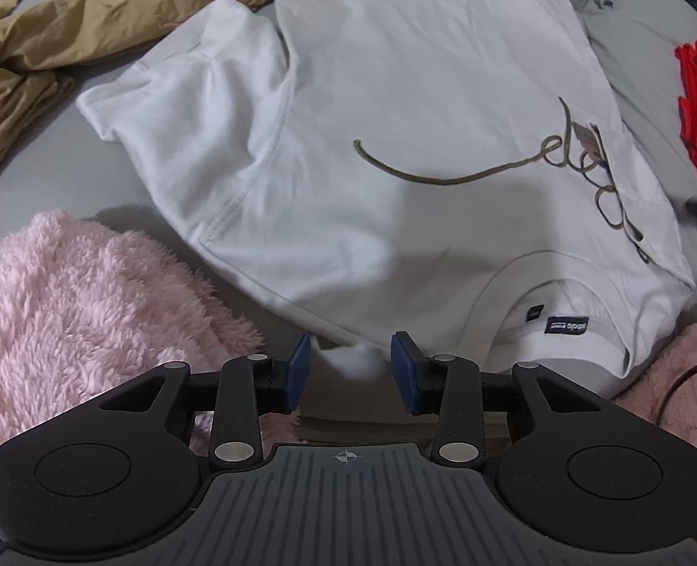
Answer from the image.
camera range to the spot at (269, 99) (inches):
8.6
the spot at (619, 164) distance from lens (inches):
11.7
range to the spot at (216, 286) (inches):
7.4
